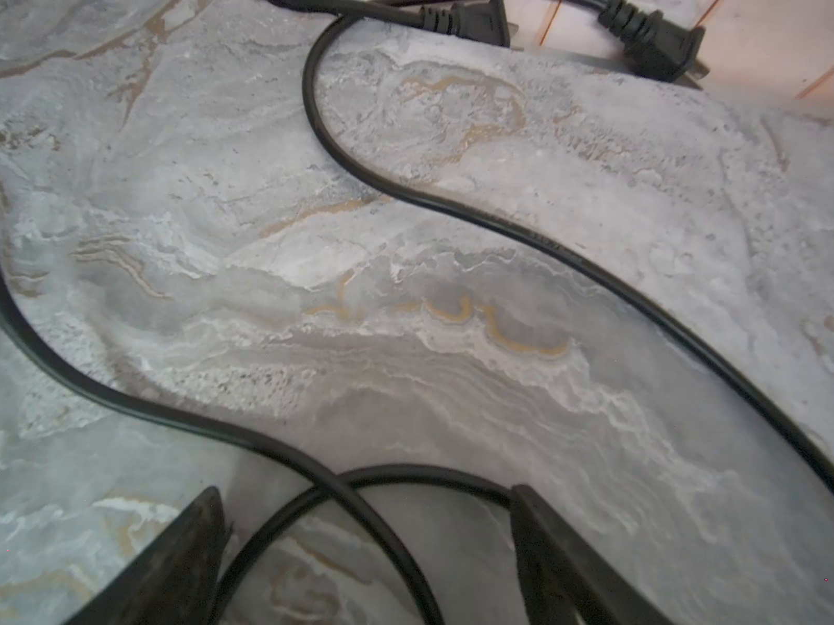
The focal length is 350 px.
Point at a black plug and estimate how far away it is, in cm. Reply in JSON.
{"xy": [475, 22], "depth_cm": 16.1}
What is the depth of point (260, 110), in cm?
14.3
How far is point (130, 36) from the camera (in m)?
0.152
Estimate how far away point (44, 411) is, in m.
0.108
